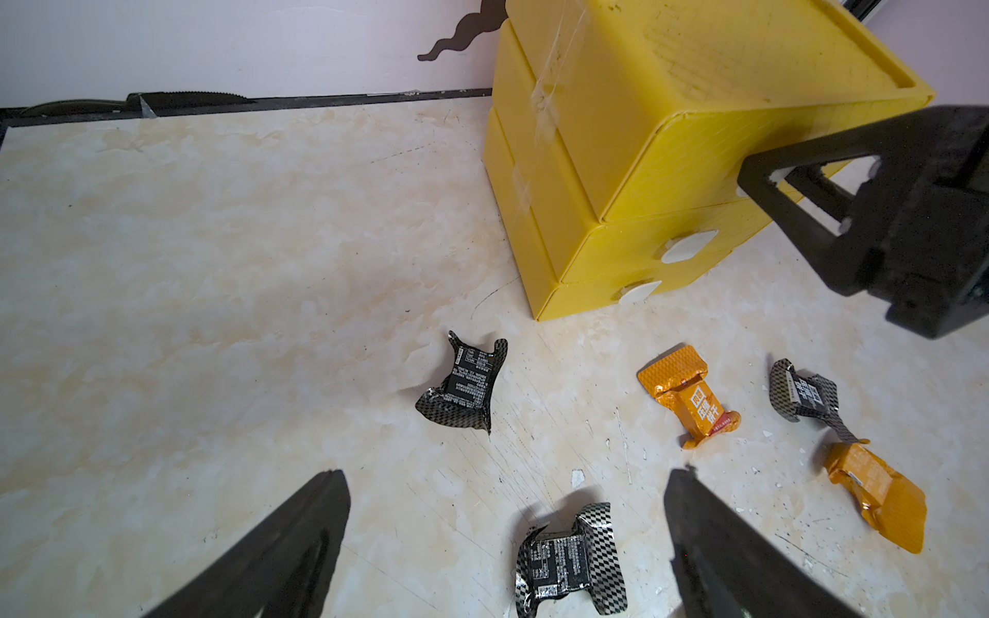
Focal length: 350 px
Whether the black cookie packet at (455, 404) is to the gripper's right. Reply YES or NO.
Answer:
NO
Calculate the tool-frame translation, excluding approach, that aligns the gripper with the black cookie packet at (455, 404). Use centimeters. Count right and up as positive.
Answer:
(-3.5, -11.2)
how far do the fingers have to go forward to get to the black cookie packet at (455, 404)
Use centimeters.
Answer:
15.0
